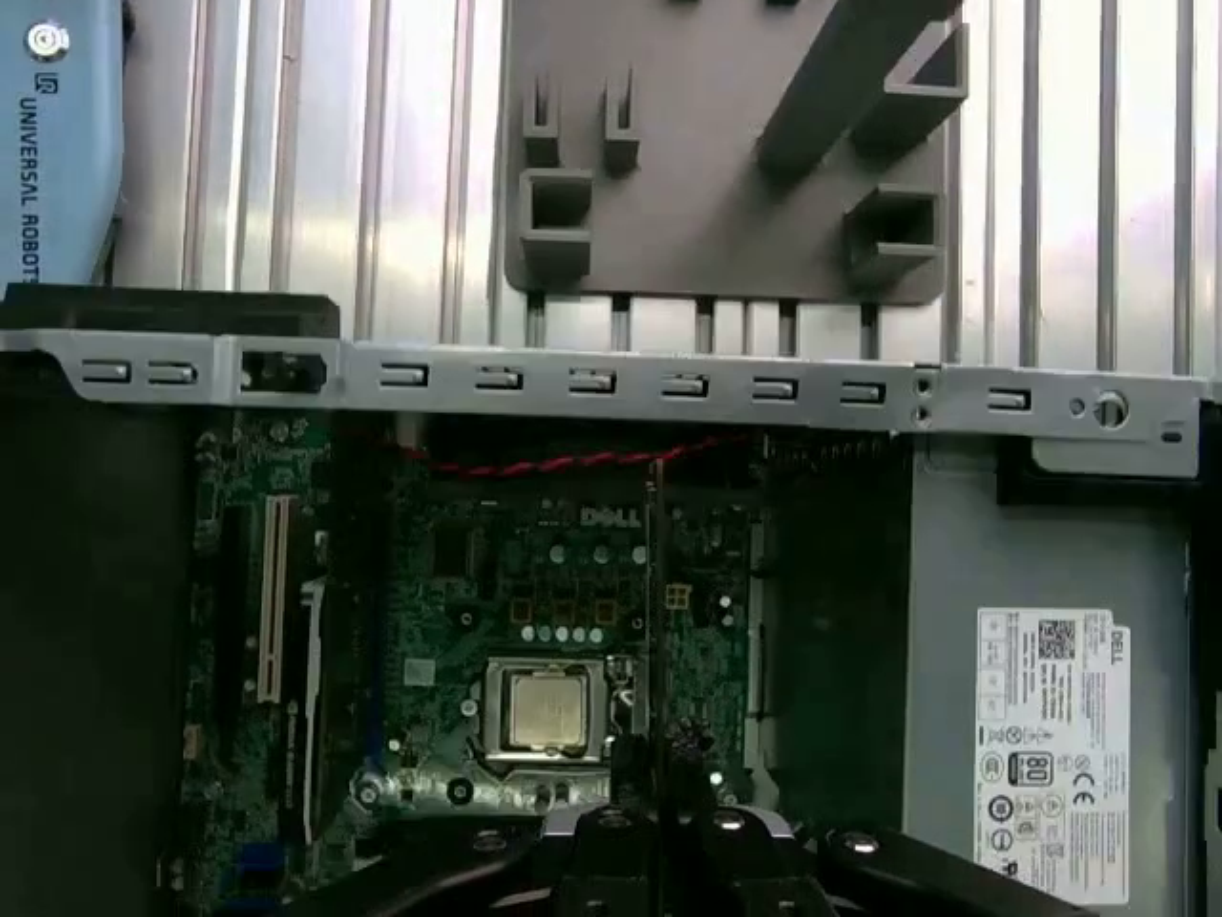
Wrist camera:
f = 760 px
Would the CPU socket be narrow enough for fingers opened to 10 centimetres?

yes

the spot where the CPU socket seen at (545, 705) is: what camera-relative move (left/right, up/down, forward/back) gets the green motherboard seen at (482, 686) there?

right by 2.7 centimetres; down by 0.9 centimetres; forward by 0.1 centimetres

